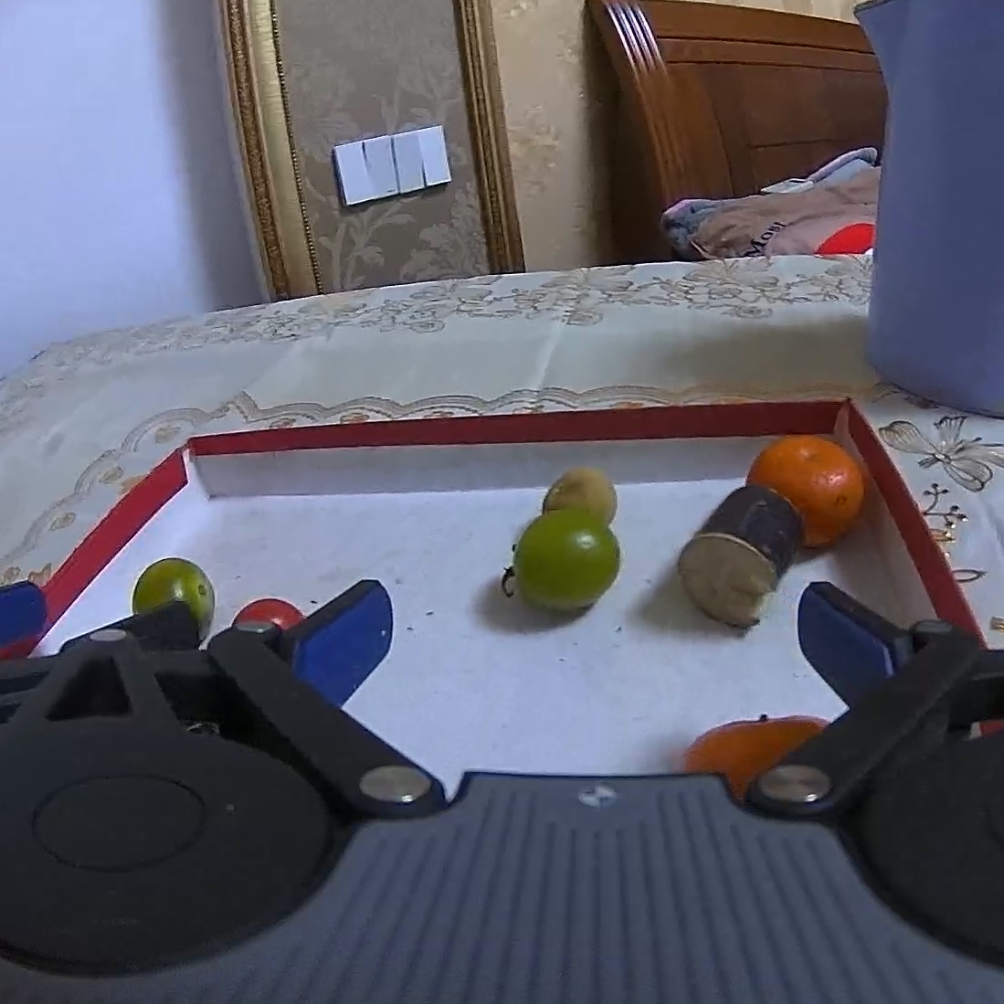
Query: Suppose you tipped the photo onto its side so its top edge faced right. Which of the blue electric kettle near (997, 258) or the green fruit near (565, 559) would sit nearer the left edge?
Result: the green fruit
Query: Would tapping the blue electric kettle near (997, 258) from the left move it closer to the middle of the image?
Result: no
Query: If something were placed exactly halfway between the green fruit near (565, 559) and the blue electric kettle near (997, 258), would it appear to the right of the green fruit near (565, 559)?
Result: yes
